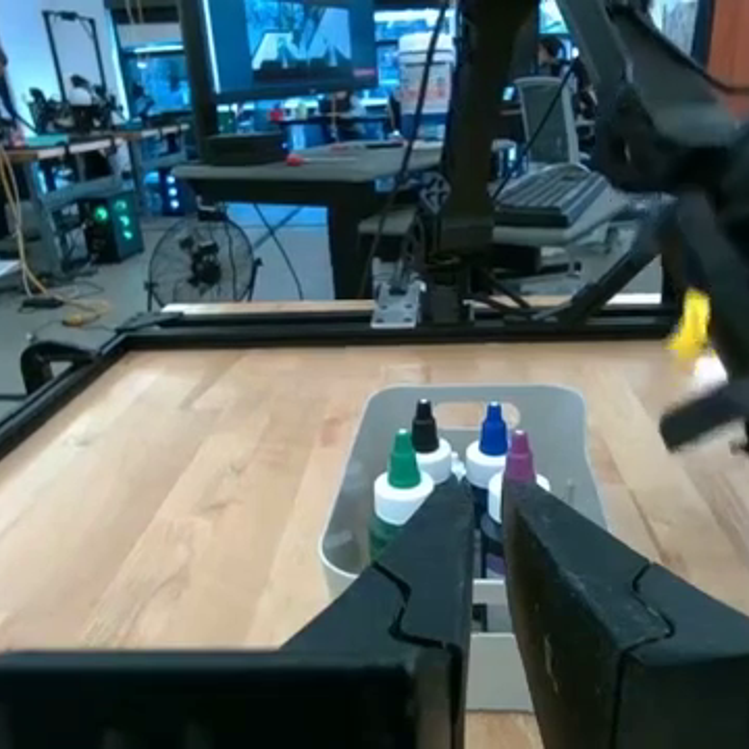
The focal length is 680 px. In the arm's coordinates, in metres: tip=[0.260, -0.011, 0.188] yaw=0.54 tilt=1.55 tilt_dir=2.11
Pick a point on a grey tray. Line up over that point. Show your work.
Grey tray: pixel (548, 406)
Where the gripper would land: below the picture
Offset right in the picture ~ 0.070 m
Offset up in the picture ~ 0.305 m
Picture right, in the arm's axes = (cos(yaw), sin(yaw)) = (cos(0.54), sin(0.54)) = (0.858, 0.514)
Picture up, in the arm's axes = (-sin(yaw), cos(yaw)) = (-0.514, 0.858)
Move = offset right * picture right + offset up * picture up = 0.070 * (0.858, 0.514) + 0.305 * (-0.514, 0.858) = (-0.097, 0.298) m
New position = tip + move = (0.260, -0.011) + (-0.097, 0.298) = (0.163, 0.287) m
Length of the move = sqrt((-0.097)**2 + 0.298**2) = 0.313 m
Lined up to begin with (within 0.02 m)? 0.313 >= 0.02, so no
